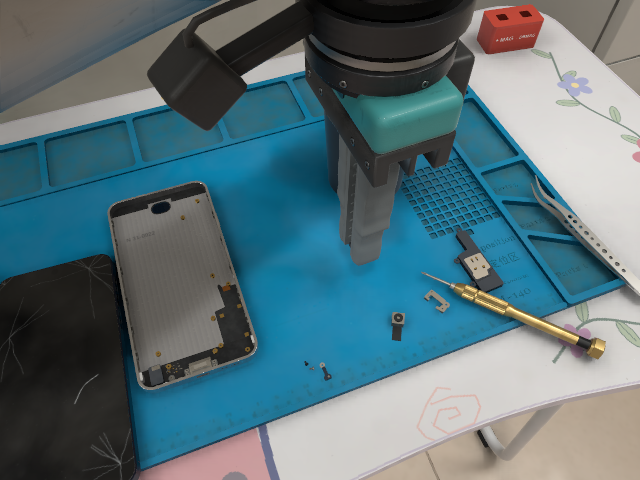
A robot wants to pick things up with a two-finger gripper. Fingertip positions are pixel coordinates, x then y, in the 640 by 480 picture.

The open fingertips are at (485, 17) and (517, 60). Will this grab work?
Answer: Yes

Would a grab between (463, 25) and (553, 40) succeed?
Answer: Yes

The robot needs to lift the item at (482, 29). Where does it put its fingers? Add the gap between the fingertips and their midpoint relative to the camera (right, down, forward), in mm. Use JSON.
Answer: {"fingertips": [[475, 25], [539, 48]], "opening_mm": 68, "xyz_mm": [187, -203, 529]}

